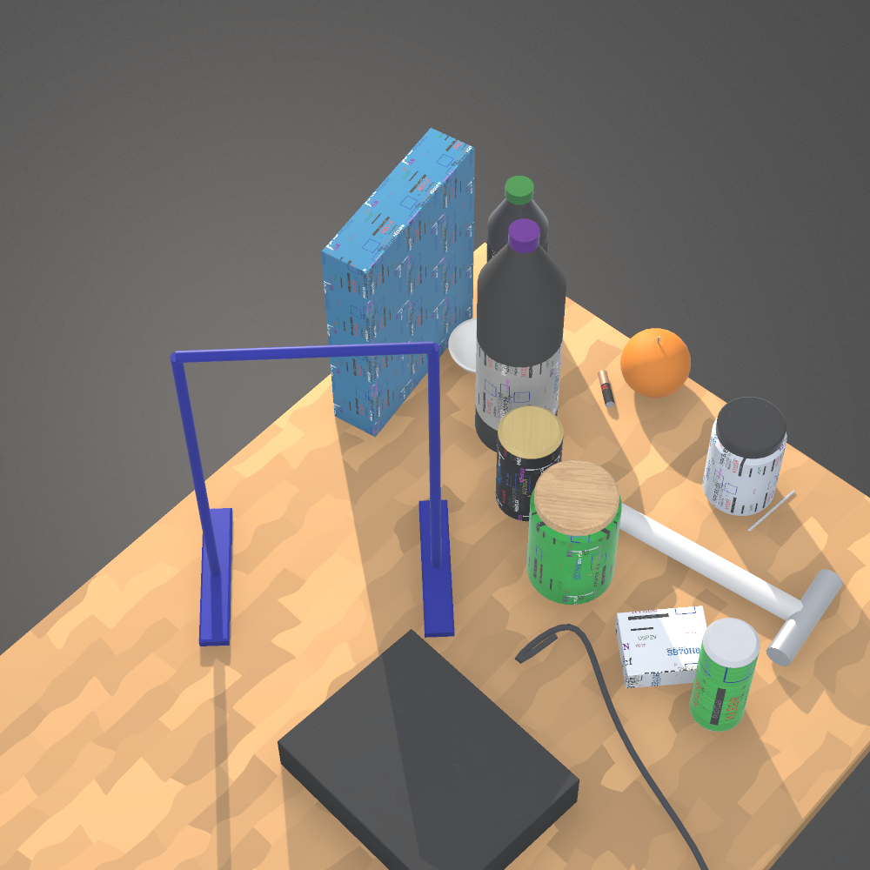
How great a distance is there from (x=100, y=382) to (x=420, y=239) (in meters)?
1.368

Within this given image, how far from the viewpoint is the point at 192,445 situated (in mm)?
1815

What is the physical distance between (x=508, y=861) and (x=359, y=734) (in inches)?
7.16

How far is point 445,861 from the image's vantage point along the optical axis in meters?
1.778

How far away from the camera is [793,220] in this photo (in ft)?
11.258

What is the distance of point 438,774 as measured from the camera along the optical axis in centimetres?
182.8

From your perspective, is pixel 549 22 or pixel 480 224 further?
pixel 549 22

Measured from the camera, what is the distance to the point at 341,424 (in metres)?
2.127

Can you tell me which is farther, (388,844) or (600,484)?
(600,484)

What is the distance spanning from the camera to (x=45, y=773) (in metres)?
1.885

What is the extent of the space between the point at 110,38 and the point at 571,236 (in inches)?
38.89

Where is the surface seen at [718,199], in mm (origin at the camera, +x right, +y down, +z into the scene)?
(498, -414, 3462)

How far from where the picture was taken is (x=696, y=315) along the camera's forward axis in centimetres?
330.7

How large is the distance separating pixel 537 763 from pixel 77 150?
2035mm

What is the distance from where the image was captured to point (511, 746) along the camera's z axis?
184.5cm

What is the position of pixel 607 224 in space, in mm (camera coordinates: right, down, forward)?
(301, -366, 3428)

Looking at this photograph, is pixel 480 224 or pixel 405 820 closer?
pixel 405 820
